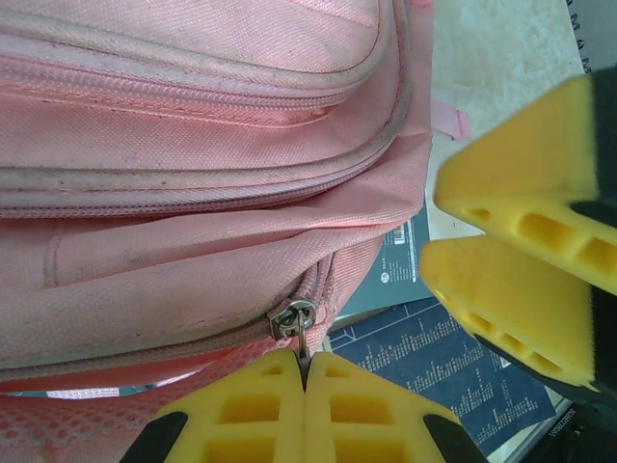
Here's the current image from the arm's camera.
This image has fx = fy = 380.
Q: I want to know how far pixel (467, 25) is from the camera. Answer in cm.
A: 34.8 cm from the camera.
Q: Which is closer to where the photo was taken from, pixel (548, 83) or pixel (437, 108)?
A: Looks like pixel (437, 108).
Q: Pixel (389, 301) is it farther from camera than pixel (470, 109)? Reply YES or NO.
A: NO.
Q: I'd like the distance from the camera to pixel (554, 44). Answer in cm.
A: Approximately 42.0 cm.
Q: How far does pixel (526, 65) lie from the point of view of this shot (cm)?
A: Depth: 39.0 cm.
